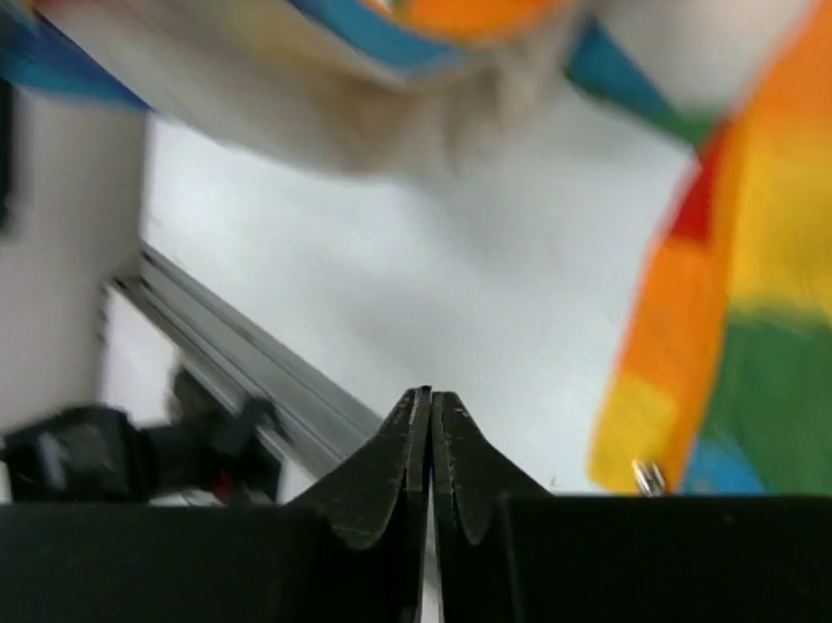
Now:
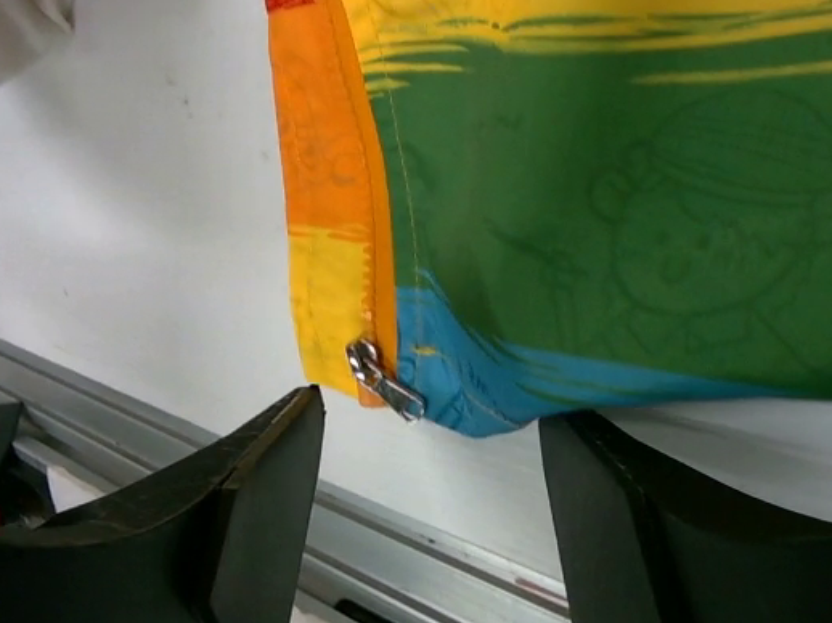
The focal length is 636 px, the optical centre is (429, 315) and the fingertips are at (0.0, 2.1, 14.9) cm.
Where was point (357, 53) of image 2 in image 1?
[729, 296]
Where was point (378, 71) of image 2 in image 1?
[744, 313]
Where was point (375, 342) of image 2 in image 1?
[662, 468]
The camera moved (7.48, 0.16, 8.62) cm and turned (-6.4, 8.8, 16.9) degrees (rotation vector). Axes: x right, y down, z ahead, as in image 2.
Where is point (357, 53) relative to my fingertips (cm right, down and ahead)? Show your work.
In image 1: (729, 296)
Lens distortion: small
With the camera's turn undone = (729, 296) rotated by (6.4, -8.8, -16.9) degrees = (594, 159)
Parallax in x = 594 - 357 = 237 px
Pixels from centre = 594 - 429 = 165 px
Depth = (focal length · move right - pixels from centre · move ahead) / parallax = (636 · 7.48 - 165 · 8.62) / 237 = (4757.28 - 1422.3) / 237 = 3334.98 / 237 = 14.1 cm
Right of the camera = (x - centre x) · depth / focal length = (357 - 429) · 14.1 / 636 = -1.6 cm
Down from the camera = (y - centre y) · depth / focal length = (53 - 315) · 14.1 / 636 = -5.8 cm
Offset = (right, down, depth) - fingertips = (-1.6, -5.8, 14.1) - (0.0, 2.1, 14.9) = (-1.6, -7.9, -0.8) cm
Between the fingers? no
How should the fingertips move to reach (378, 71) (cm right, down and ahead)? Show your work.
In image 1: (744, 313)
Lens distortion: small
With the camera's turn undone = (744, 313) rotated by (6.4, -8.8, -16.9) degrees = (611, 171)
Parallax in x = 611 - 378 = 233 px
Pixels from centre = 611 - 429 = 182 px
Depth = (focal length · move right - pixels from centre · move ahead) / parallax = (636 · 7.48 - 182 · 8.62) / 233 = (4757.28 - 1568.84) / 233 = 3188.44 / 233 = 13.7 cm
Right of the camera = (x - centre x) · depth / focal length = (378 - 429) · 13.7 / 636 = -1.1 cm
Down from the camera = (y - centre y) · depth / focal length = (71 - 315) · 13.7 / 636 = -5.3 cm
Offset = (right, down, depth) - fingertips = (-1.1, -5.3, 13.7) - (0.0, 2.1, 14.9) = (-1.1, -7.4, -1.2) cm
Between the fingers? no
